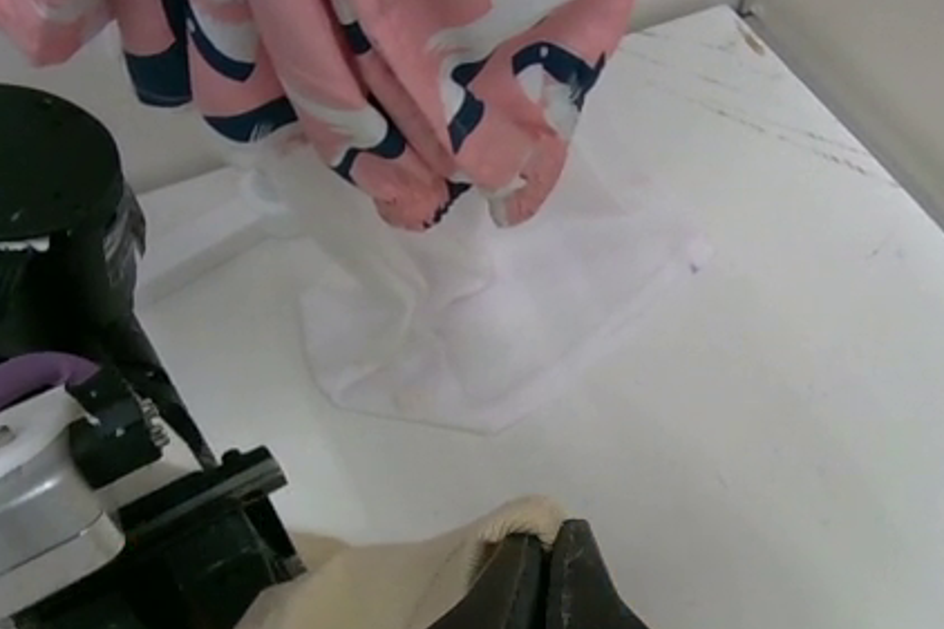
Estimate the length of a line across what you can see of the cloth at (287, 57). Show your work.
Physical size ≈ 21.0 cm
Opposite edges: (30, 57), (605, 57)
Size in the image = 605 − 30 = 575 px
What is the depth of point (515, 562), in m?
0.119
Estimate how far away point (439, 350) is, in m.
0.590
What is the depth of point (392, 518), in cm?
53.4
